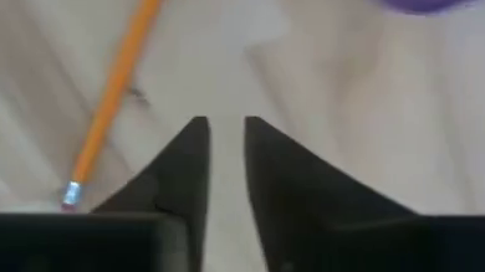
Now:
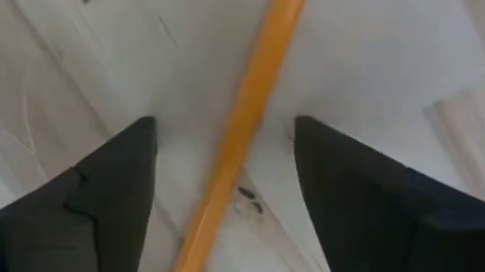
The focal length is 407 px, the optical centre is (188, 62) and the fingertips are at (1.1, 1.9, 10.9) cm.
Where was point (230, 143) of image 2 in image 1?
[124, 61]
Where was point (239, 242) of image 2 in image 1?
[130, 122]
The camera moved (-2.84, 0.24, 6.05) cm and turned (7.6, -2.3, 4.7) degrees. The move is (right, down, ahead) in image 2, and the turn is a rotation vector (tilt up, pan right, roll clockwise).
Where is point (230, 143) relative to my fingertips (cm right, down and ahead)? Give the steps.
Match in image 1: (124, 61)
Lens distortion: small
With the camera's turn undone = (124, 61) rotated by (-7.6, 2.3, -4.7) degrees = (142, 120)
Parallax in x = 142 - 230 = -88 px
Pixels from centre = 142 - 188 = -46 px
Depth = (focal length × move right - pixels from centre × move ahead) / parallax = (407 × (-2.84) - (-46) × 6.05) / (-88) = (-1155.88 - (-278.3)) / (-88) = -877.58 / (-88) = 10.0 cm
Right of the camera = (x - centre x) × depth / focal length = (230 - 188) × 10.0 / 407 = 1.0 cm
Down from the camera = (y - centre y) × depth / focal length = (143 - 62) × 10.0 / 407 = 2.0 cm
From the fingertips = (right, down, depth) - fingertips = (1.0, 2.0, 10.0) - (1.1, 1.9, 10.9) = (-0.1, 0.1, -0.9) cm
Between the fingers? yes
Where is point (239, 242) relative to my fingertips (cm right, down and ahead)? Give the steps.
Match in image 1: (130, 122)
Lens distortion: small
With the camera's turn undone = (130, 122) rotated by (-7.6, 2.3, -4.7) degrees = (153, 182)
Parallax in x = 153 - 239 = -86 px
Pixels from centre = 153 - 188 = -35 px
Depth = (focal length × move right - pixels from centre × move ahead) / parallax = (407 × (-2.84) - (-35) × 6.05) / (-86) = (-1155.88 - (-211.75)) / (-86) = -944.13 / (-86) = 11.0 cm
Right of the camera = (x - centre x) × depth / focal length = (239 - 188) × 11.0 / 407 = 1.4 cm
Down from the camera = (y - centre y) × depth / focal length = (242 - 62) × 11.0 / 407 = 4.9 cm
From the fingertips = (right, down, depth) - fingertips = (1.4, 4.9, 11.0) - (1.1, 1.9, 10.9) = (0.3, 3.0, 0.1) cm
Between the fingers? no
